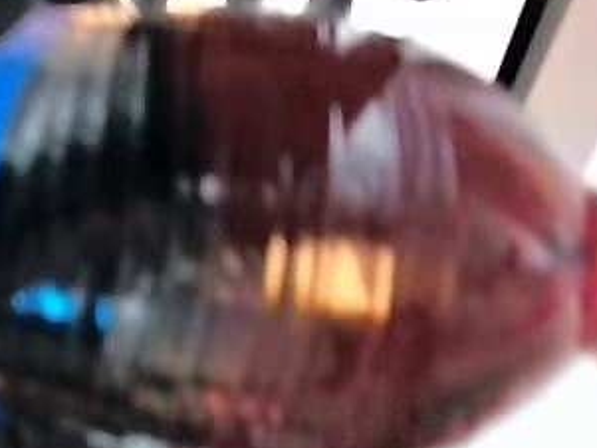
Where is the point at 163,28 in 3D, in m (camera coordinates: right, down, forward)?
(-0.025, -0.036, 0.109)

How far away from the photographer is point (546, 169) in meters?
0.115

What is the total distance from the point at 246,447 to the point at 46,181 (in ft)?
0.176

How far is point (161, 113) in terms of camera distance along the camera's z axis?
10.1cm

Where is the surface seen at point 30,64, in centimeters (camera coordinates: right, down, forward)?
(-4.8, -2.8, 10.6)

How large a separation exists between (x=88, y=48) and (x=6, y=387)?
59mm

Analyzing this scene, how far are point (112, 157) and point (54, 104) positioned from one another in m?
0.016

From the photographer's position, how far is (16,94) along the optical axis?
0.104m

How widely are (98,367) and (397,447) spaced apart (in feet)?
0.171

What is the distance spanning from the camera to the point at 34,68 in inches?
4.14

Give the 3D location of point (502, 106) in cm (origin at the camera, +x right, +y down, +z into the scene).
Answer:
(3.7, -2.2, 11.6)

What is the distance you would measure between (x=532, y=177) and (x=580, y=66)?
216 millimetres

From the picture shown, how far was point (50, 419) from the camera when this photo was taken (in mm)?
108

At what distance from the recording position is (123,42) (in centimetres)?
10.7

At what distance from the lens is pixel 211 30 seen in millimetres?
109

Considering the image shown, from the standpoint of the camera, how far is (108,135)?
100mm

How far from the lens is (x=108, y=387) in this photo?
97 mm
